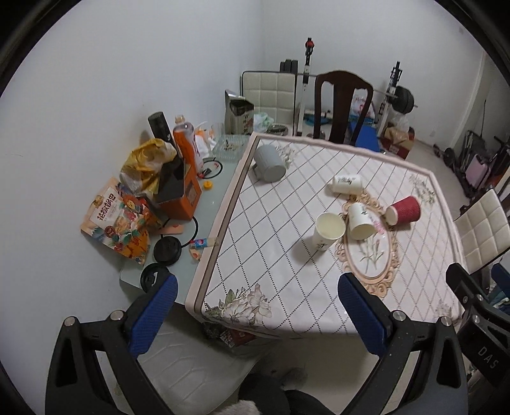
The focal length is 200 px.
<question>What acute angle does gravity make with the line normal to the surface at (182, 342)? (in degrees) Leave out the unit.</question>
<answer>47</answer>
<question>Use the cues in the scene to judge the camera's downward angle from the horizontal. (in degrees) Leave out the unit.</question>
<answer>53</answer>
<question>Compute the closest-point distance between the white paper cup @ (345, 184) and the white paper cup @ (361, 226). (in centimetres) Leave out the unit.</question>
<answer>6</answer>
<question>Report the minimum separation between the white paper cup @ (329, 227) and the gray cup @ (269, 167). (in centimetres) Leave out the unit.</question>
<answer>21</answer>
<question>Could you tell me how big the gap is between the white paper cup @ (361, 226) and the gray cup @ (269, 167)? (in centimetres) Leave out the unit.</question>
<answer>22</answer>
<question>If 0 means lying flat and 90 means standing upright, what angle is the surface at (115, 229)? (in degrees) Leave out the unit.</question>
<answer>57</answer>
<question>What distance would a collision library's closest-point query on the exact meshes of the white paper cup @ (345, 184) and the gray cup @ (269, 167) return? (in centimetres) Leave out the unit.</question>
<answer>15</answer>
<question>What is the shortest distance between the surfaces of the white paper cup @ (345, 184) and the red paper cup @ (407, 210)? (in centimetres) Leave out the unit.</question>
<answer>10</answer>
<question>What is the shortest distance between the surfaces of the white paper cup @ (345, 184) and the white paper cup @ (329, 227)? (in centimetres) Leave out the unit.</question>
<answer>15</answer>
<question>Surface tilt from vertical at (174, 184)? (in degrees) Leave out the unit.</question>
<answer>88</answer>
